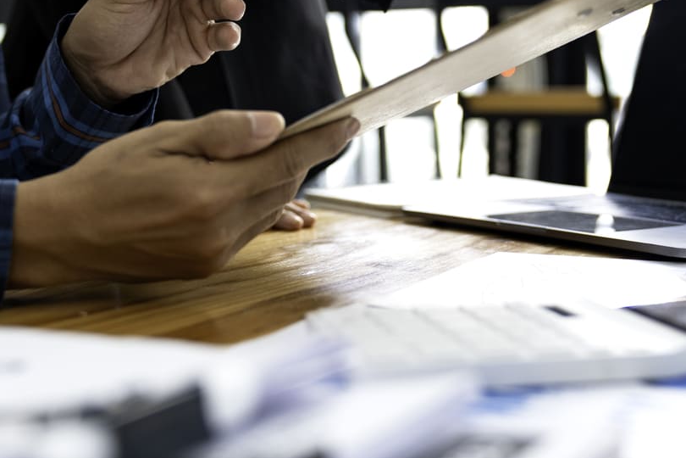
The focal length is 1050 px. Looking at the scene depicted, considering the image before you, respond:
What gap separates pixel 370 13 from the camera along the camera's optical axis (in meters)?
3.74

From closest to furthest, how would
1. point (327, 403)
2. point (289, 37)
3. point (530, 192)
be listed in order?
point (327, 403) < point (530, 192) < point (289, 37)

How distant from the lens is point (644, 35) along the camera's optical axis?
104 centimetres

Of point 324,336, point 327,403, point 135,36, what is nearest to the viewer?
point 327,403

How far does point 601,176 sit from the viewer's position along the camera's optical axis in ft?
13.0

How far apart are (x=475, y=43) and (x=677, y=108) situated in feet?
1.69

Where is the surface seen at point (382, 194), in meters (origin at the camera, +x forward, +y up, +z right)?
(1.09, 0.04, 0.04)

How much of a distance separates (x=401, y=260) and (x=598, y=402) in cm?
42

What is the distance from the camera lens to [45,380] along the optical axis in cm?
30

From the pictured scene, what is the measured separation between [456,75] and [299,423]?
365mm

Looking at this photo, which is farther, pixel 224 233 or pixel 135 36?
pixel 135 36

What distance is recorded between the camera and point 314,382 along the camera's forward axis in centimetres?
32

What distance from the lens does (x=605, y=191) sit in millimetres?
1078

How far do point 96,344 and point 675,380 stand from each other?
234 millimetres

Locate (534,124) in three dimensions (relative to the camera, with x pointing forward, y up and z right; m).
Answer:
(3.55, 0.36, 0.65)

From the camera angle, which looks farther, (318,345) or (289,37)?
(289,37)

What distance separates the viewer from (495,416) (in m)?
0.34

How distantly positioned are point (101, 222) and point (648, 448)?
1.07 ft

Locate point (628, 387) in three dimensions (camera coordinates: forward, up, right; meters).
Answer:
(0.42, -0.06, 0.12)

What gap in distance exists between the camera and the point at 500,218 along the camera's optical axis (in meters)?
0.88

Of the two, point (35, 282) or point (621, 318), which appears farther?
point (35, 282)

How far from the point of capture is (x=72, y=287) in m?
0.67

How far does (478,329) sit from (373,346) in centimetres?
6
